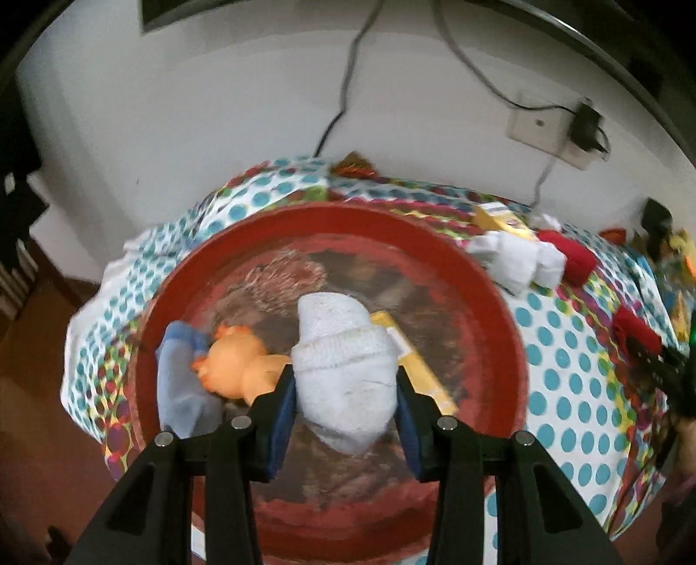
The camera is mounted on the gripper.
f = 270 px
Who's farther from the camera here, the white rolled sock located at (344,370) or the red tray located at (487,304)? The red tray.
When you look at this picture and think about how far things are from the camera, which would you say is nearer, point (325,463) or point (513,266)? Point (325,463).
Which has the larger distance to the camera, point (528,168) or point (367,303)? Point (528,168).
Report the point-to-point distance between point (367,303) and point (513,266). Roughly is fine. Write numbers in words. Sixteen centimetres.
